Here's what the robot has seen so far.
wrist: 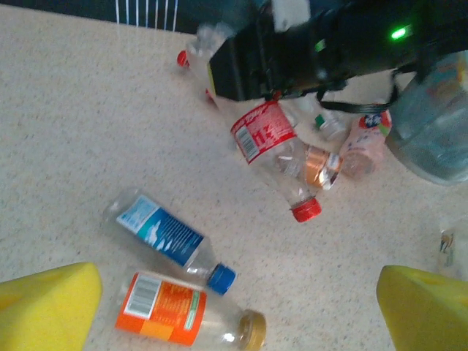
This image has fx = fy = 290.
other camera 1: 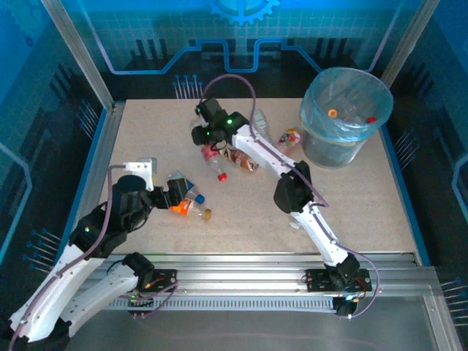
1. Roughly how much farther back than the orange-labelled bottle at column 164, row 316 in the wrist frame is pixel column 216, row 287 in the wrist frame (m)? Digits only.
0.051
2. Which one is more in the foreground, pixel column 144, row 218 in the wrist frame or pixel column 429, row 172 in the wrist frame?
pixel column 144, row 218 in the wrist frame
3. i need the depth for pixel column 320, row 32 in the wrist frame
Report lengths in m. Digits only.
0.222
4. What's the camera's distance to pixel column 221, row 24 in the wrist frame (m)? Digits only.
0.605
